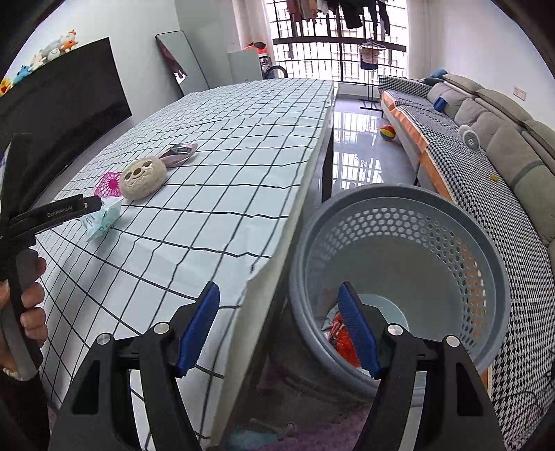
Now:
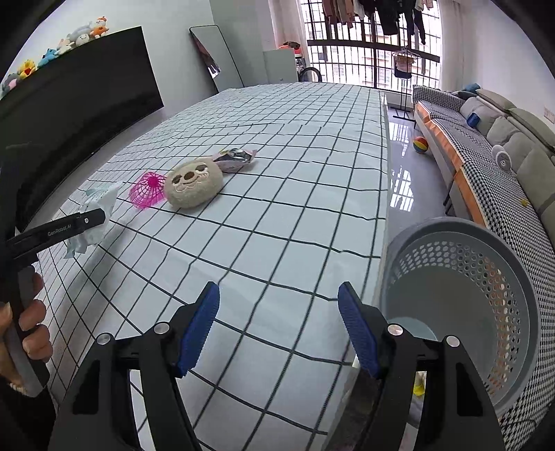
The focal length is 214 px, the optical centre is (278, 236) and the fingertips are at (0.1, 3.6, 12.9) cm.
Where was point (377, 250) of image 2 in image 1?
[286, 211]
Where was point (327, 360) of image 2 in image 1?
[225, 306]
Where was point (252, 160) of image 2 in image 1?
[193, 153]
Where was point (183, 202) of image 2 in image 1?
[133, 194]
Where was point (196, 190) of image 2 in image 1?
[142, 183]
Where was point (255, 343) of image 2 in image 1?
[177, 298]
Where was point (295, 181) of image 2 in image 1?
[226, 166]
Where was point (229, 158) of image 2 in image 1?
[173, 153]
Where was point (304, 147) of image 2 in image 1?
[242, 137]
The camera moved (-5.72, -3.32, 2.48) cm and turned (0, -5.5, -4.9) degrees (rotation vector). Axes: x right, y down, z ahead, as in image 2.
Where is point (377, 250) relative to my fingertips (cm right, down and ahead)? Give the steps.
Same point in image 1: (286, 211)
Lens distortion: too large to triangulate
Estimated depth: about 17.1 cm
Right of the camera: about 8.6 cm
Down from the camera: about 1.2 cm
Offset = (right, down, depth) - fingertips = (8.6, 1.2, 17.1) - (0.1, 3.6, 12.9) = (8.5, -2.4, 4.2) cm
Between the fingers? no
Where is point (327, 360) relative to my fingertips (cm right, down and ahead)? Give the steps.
Same point in image 1: (225, 306)
Lens distortion: too large to triangulate
Estimated depth: about 11.7 cm
Right of the camera: about 3.2 cm
Down from the camera: about 7.9 cm
Offset = (right, down, depth) - fingertips = (3.2, 7.9, 11.7) - (0.1, 3.6, 12.9) = (3.1, 4.3, -1.2) cm
Between the fingers? no
